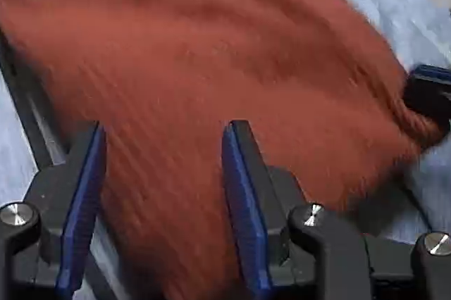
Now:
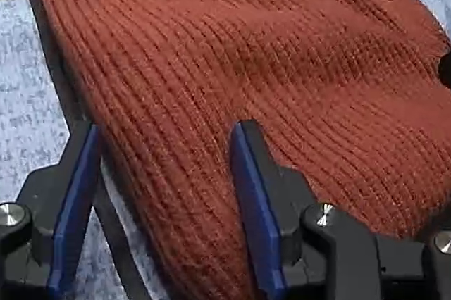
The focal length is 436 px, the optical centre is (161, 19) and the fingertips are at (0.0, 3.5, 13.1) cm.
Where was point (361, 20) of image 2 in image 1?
[288, 24]
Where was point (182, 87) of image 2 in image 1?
[135, 93]
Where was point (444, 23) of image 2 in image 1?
[379, 26]
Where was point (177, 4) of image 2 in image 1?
[122, 17]
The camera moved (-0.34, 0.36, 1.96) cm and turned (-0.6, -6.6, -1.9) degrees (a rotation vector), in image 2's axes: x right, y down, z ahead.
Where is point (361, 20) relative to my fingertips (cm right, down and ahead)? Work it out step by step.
Same point in image 1: (288, 24)
Lens distortion: too large to triangulate
Depth ≈ 18.1 cm
Right of the camera ≈ 9.0 cm
Down from the camera ≈ 0.0 cm
Offset = (right, down, depth) - fingertips = (9.0, 0.0, 18.1) - (0.0, 3.5, 13.1) = (9.0, -3.5, 5.0) cm
Would closing now pinch that exact spot? no
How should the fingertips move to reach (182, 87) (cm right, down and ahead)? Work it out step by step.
Same point in image 1: (135, 93)
Lens distortion: too large to triangulate
Depth ≈ 13.8 cm
Right of the camera = (x - centre x) * depth / focal length = (182 - 161) * 13.8 / 436 = 0.7 cm
Down from the camera = (y - centre y) * depth / focal length = (87 - 19) * 13.8 / 436 = 2.2 cm
Offset = (right, down, depth) - fingertips = (0.7, 2.2, 13.8) - (0.0, 3.5, 13.1) = (0.7, -1.3, 0.7) cm
Would closing now pinch that exact spot? maybe
